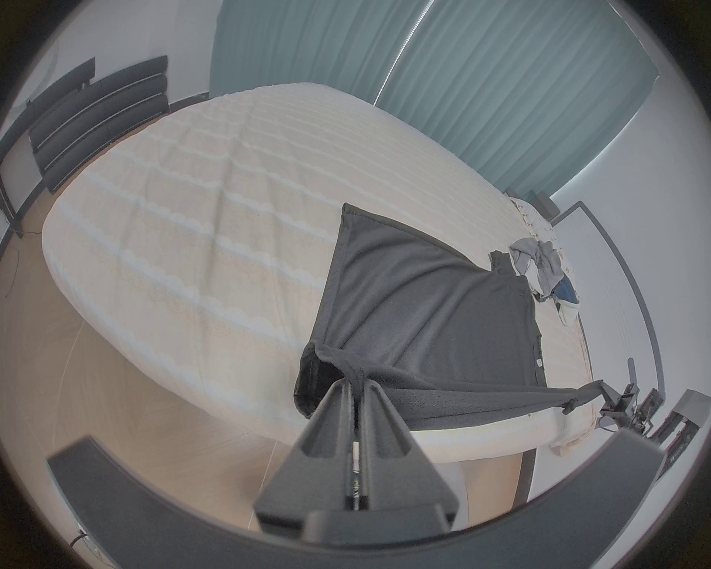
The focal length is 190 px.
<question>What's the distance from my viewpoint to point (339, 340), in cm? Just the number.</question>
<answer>20.8</answer>
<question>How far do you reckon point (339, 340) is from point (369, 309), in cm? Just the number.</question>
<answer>5.7</answer>
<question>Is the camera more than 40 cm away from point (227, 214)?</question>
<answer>no</answer>
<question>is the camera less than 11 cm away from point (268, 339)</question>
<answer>no</answer>
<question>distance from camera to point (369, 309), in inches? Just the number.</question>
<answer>9.5</answer>
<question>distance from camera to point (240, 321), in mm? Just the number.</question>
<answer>179</answer>
